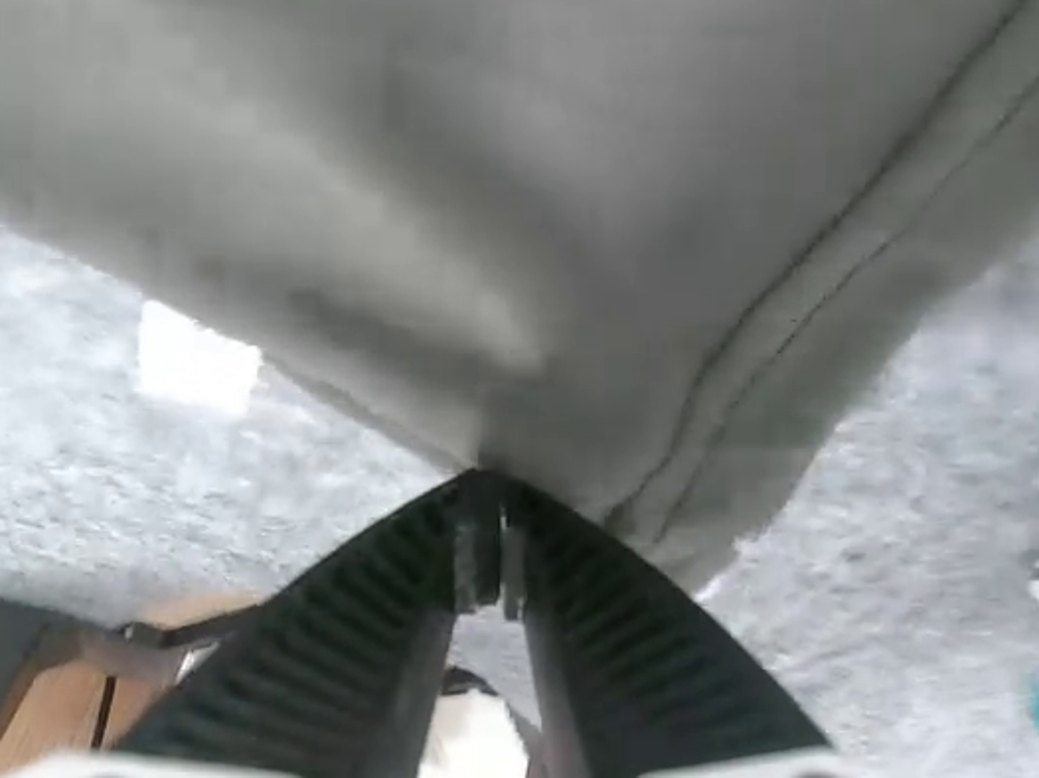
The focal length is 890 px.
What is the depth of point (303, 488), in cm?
18.7
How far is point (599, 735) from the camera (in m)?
0.085
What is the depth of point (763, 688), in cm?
9.0
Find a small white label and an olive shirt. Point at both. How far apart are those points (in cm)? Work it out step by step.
Small white label: at (198, 358), depth: about 15.9 cm
Olive shirt: at (500, 176), depth: about 11.6 cm
Gap across the image: about 6.2 cm
Depth gap = 15.9 - 11.6 = 4.3 cm
Straight-line distance = sqrt(gap across the image^2 + depth gap^2) = sqrt(6.2^2 + 4.3^2) = 7.5 cm
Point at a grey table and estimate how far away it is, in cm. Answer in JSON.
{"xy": [1016, 470], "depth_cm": 14.4}
